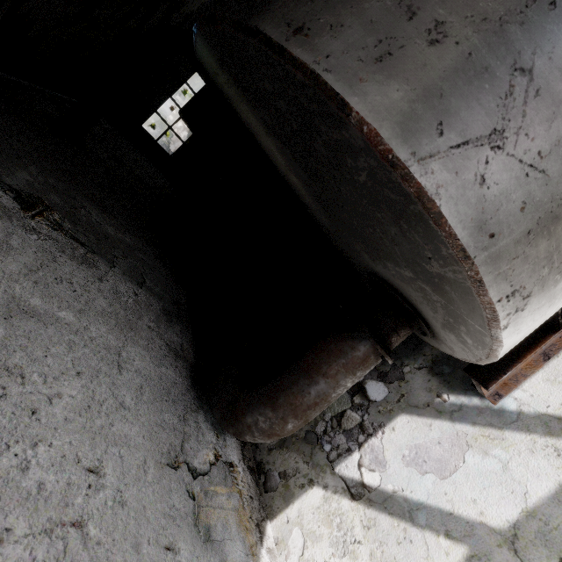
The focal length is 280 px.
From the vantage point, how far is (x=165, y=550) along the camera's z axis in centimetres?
215

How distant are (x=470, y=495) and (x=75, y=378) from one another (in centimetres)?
365

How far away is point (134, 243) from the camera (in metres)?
6.05

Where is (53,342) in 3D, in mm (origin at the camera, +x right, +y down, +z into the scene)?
(-2167, 589, 2672)

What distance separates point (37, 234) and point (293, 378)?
3750 millimetres

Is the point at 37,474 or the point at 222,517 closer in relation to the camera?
the point at 37,474

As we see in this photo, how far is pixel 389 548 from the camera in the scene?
8.25 feet

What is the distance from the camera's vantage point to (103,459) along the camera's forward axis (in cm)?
226

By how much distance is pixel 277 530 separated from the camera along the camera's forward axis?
3.15 metres

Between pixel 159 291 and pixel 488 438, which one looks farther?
pixel 159 291

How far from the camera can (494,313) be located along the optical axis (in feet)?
4.52

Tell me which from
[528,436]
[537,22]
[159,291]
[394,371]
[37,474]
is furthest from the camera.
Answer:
[159,291]

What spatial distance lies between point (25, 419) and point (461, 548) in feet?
11.5

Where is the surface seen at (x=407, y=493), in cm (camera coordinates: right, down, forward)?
(121, 203, 267)

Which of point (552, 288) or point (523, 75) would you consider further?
point (552, 288)

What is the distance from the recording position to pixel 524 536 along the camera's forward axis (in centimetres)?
211

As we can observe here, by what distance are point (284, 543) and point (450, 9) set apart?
4.39 metres

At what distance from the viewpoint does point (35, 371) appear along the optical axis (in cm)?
234

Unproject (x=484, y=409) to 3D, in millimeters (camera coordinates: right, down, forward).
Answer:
(1968, 1246, 2721)

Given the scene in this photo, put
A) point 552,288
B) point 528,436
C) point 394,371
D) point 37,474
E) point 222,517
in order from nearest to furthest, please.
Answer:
point 552,288, point 37,474, point 528,436, point 222,517, point 394,371

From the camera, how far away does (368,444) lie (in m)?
3.13

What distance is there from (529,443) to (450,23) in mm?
3089

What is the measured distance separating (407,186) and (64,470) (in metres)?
2.82
